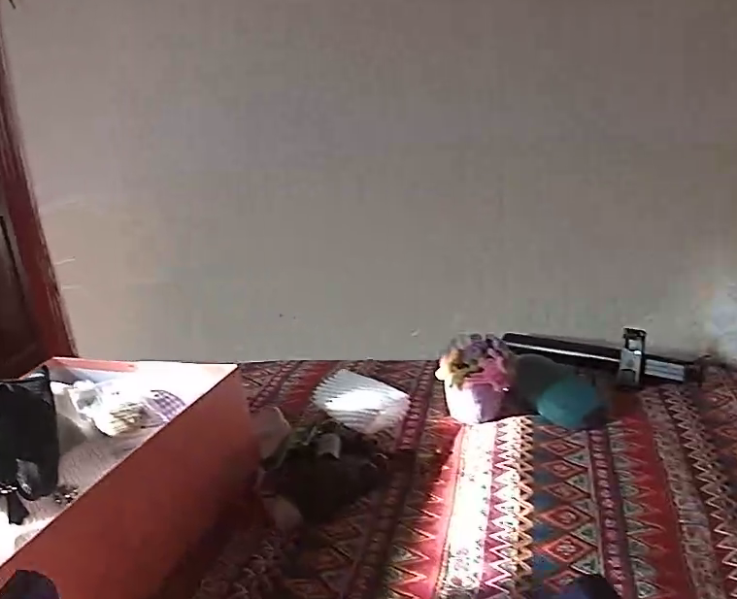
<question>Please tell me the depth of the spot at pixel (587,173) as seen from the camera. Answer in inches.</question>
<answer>~33 inches</answer>
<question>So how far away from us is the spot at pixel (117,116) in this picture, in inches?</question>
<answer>~38 inches</answer>
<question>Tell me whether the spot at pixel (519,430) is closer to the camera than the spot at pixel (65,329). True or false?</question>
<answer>True</answer>
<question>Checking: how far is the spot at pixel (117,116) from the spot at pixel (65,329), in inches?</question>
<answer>~18 inches</answer>
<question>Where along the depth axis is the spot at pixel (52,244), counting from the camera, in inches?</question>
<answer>~42 inches</answer>
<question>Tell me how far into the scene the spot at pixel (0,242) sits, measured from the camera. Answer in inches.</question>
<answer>~71 inches</answer>
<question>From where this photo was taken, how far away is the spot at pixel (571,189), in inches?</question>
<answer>~33 inches</answer>
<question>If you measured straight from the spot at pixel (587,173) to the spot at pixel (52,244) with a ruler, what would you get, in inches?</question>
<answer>~38 inches</answer>
